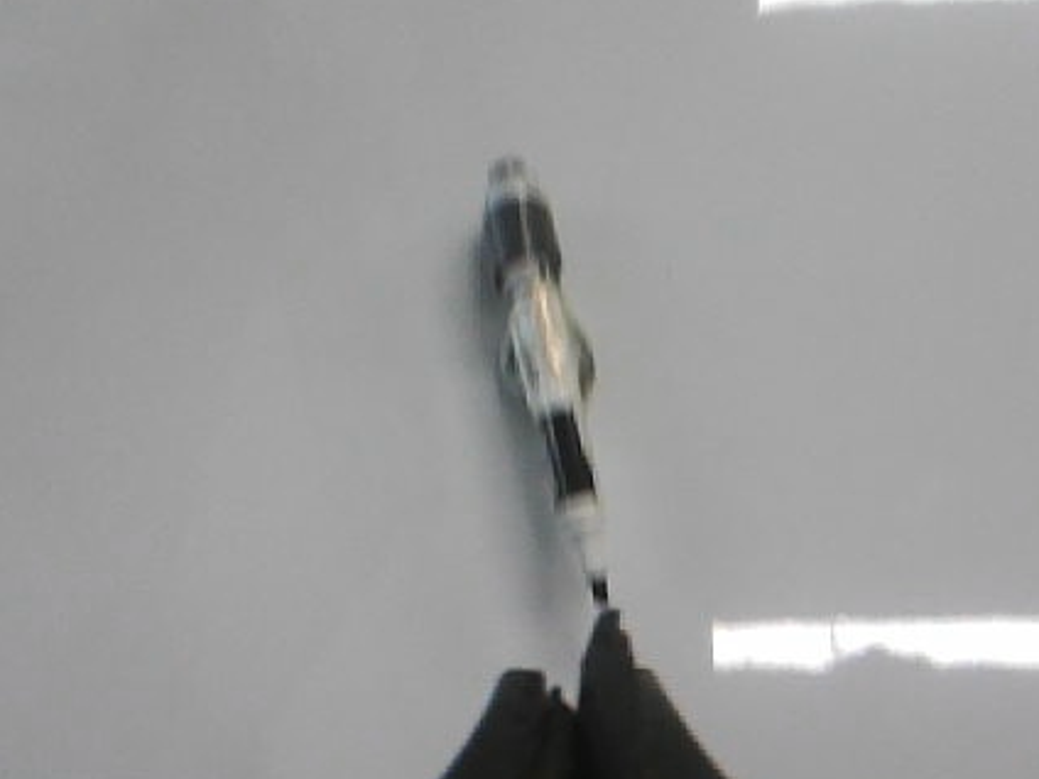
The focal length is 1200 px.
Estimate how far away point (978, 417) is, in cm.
38.2
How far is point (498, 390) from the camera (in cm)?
39.4
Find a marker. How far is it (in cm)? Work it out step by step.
Pixel: (545, 361)
Endpoints: (492, 167), (607, 575)
Apparent size = √((607 - 492)² + (575 - 167)²) = 424 px
Physical size ≈ 13.6 cm
Depth = focal length × physical size / apparent size = 1200 × 13.6 / 424 = 38.5 cm
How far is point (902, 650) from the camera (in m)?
0.369
